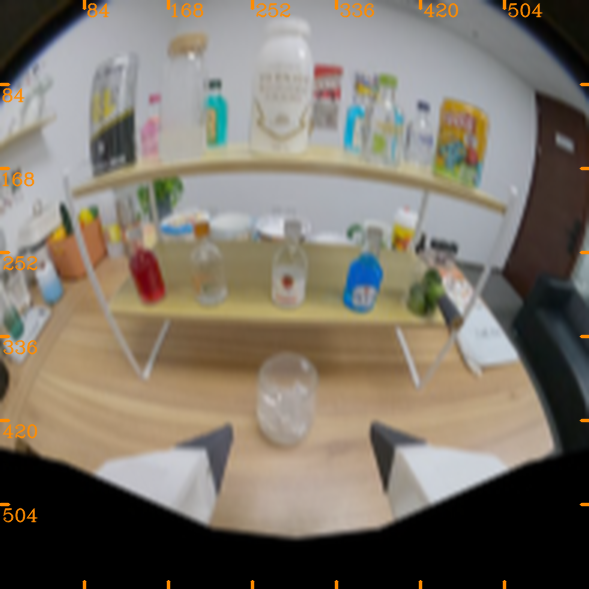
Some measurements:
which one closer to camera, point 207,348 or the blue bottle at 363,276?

The blue bottle at 363,276.

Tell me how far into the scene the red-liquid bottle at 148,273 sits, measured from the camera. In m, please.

0.270 metres.

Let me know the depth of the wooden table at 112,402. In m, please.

0.329 metres.

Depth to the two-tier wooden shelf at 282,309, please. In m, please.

0.302 metres.

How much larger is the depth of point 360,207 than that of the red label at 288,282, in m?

1.747 metres.

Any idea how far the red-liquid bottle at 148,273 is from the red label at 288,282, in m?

0.164 metres.

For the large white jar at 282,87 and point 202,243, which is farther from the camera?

Point 202,243.

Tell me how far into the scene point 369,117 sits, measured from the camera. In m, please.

0.186 metres.

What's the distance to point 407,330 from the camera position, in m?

0.513 metres.

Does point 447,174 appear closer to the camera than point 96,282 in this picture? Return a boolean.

True

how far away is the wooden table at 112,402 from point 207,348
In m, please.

0.207 metres.

